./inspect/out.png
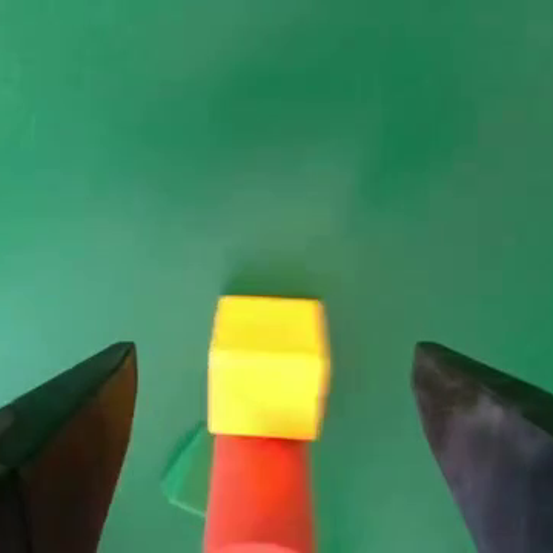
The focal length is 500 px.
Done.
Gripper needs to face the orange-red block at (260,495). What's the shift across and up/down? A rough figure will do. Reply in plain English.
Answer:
Move 0cm left and 3cm down to align with the orange-red block at (260,495).
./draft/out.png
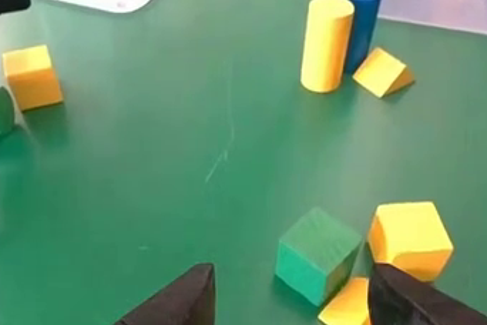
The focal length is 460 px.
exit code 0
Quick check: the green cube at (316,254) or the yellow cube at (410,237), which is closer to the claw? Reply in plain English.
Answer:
The green cube is closer.
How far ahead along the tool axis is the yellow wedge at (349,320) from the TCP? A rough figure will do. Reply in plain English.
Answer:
Roughly 9cm ahead of the tips.
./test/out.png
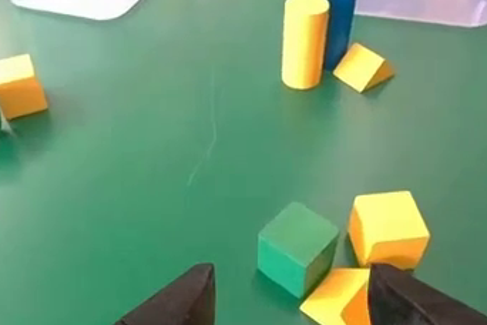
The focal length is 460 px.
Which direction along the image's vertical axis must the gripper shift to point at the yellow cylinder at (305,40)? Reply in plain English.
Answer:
Camera frame says up.
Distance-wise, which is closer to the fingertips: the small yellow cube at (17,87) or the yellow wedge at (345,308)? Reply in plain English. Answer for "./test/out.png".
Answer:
The nearer one: the yellow wedge.
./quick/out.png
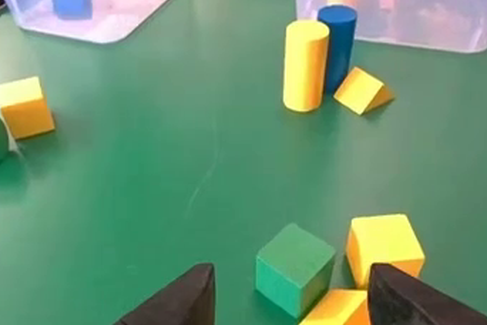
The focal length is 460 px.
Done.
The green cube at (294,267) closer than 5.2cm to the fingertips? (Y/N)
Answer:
N
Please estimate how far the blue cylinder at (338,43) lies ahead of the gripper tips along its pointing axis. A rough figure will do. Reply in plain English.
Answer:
27cm.
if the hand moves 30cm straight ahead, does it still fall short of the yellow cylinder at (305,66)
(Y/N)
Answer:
N
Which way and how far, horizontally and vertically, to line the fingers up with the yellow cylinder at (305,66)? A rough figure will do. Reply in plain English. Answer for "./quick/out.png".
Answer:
Just 2cm right and 4cm up.
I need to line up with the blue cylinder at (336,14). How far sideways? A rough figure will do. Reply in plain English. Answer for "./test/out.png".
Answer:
Roughly 5cm right.
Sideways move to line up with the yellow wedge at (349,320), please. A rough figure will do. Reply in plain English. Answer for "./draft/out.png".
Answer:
It comes to 3cm right.
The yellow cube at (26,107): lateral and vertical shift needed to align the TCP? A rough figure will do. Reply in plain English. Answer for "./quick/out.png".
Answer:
Just 18cm left and 1cm up.
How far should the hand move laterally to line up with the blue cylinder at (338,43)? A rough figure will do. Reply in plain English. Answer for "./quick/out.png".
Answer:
For the blue cylinder at (338,43): 5cm right.
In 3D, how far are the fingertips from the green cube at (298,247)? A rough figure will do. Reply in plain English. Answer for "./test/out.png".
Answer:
Looks like 11cm.
